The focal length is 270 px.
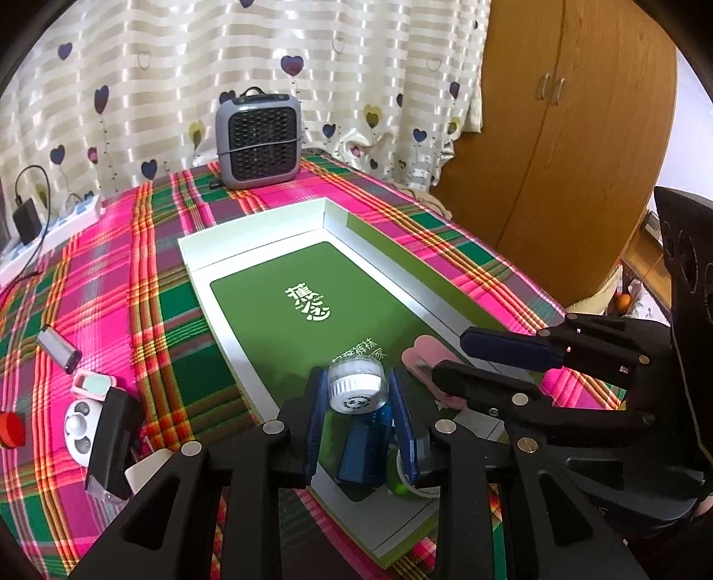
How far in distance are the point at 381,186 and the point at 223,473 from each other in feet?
1.341

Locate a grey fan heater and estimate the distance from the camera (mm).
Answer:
(257, 141), 296 mm

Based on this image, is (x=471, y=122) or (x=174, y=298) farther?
(x=471, y=122)

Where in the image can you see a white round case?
(79,426)

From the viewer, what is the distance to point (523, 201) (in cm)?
74.1

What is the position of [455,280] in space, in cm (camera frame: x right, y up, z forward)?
(9.3, 2.1, 24.3)

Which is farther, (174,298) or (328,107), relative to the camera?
(328,107)

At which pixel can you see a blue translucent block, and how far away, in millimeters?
[363,455], 116 millimeters

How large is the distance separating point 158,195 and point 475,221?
978 millimetres

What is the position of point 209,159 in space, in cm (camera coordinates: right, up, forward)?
(-34.1, 33.7, 51.2)

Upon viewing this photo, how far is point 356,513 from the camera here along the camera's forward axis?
106mm

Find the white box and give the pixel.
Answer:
(250,232)

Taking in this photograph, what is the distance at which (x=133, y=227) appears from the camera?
25.4cm

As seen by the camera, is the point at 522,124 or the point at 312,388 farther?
the point at 522,124

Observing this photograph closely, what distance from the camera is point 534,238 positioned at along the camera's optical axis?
2.492 feet

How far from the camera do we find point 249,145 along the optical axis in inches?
11.58

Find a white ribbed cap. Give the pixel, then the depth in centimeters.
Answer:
(355,387), 10.8 centimeters

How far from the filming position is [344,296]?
0.684ft

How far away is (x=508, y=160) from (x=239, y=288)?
36.21 inches

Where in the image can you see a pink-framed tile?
(94, 385)

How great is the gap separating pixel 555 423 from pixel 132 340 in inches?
9.95

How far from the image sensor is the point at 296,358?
0.165 m

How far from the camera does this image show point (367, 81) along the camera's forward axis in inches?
23.34
